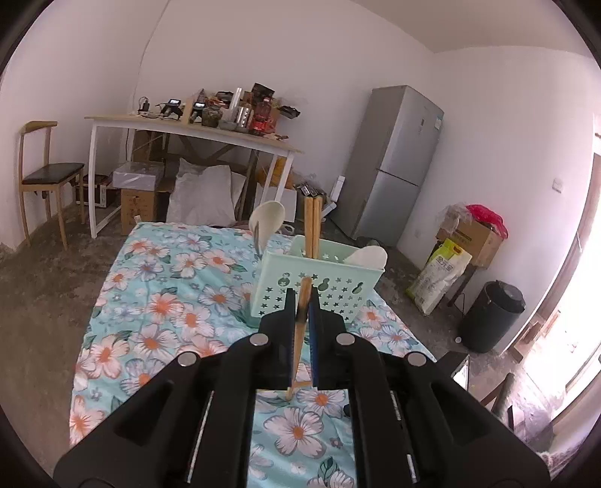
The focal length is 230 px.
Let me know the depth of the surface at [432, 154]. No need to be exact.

Roughly 198 cm.

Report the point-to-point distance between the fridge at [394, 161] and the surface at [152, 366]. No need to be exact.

Just about 219 cm.

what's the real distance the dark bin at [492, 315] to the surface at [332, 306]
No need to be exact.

About 139 cm apart.

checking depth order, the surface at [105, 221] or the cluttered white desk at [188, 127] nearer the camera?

The cluttered white desk at [188, 127].

